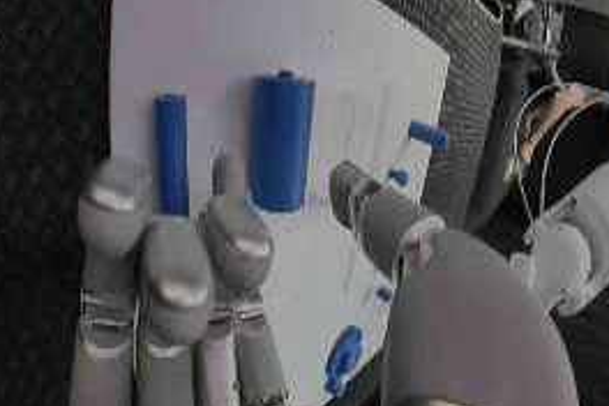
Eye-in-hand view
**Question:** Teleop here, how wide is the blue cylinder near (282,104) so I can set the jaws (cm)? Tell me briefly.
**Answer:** Best guess: 3.1 cm.

